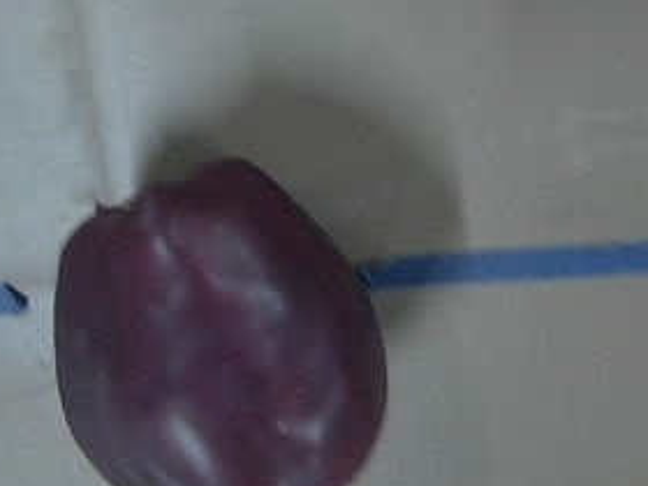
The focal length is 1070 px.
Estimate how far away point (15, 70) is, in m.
0.281
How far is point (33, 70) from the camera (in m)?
0.281
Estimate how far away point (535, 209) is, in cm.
28.6
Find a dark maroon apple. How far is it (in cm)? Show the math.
Pixel: (218, 329)
Endpoints: (67, 416), (366, 296)
Apparent size = sqrt((366 - 67)^2 + (416 - 296)^2) = 322 px
Real size ≈ 7.7 cm
Distance = focal length * real size / apparent size = 1070 * 7.7 / 322 = 25.6 cm
